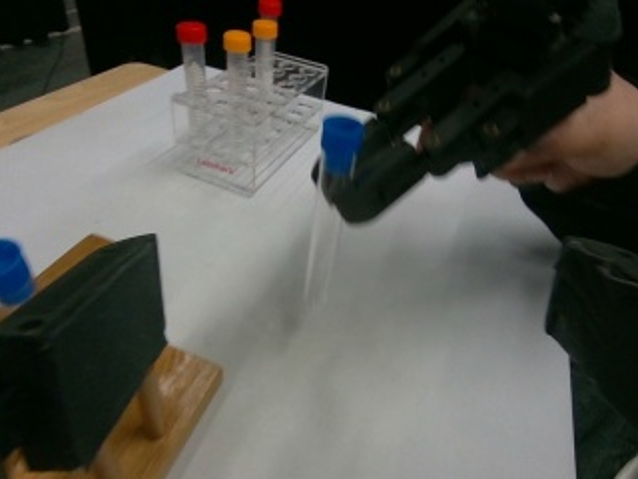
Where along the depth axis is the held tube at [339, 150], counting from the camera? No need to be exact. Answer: approx. 7 inches
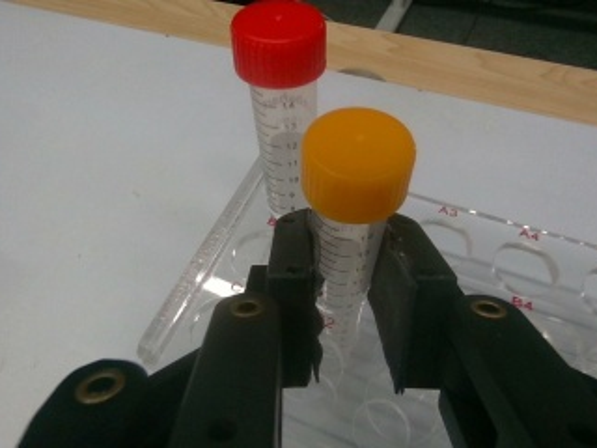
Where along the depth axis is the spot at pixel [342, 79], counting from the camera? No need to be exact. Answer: approx. 11 inches
